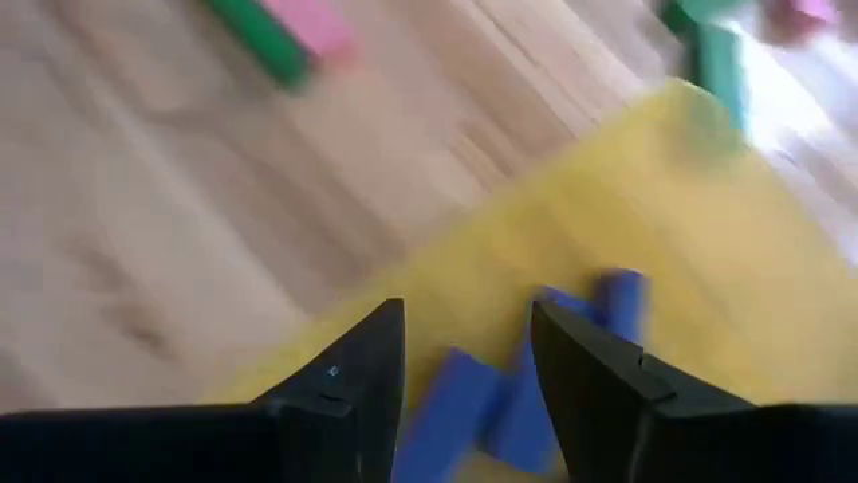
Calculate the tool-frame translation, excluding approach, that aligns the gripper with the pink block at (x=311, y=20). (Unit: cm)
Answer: Left by 7.4 centimeters, then up by 8.3 centimeters
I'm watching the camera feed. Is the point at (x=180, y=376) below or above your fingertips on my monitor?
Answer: Below
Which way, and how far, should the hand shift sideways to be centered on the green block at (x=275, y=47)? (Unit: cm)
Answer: Left by 8.4 centimeters
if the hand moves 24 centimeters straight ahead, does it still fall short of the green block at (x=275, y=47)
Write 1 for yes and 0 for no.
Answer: 0
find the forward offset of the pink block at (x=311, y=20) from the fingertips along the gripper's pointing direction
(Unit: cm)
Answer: Roughly 14.4 centimeters
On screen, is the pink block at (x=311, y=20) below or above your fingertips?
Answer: Above
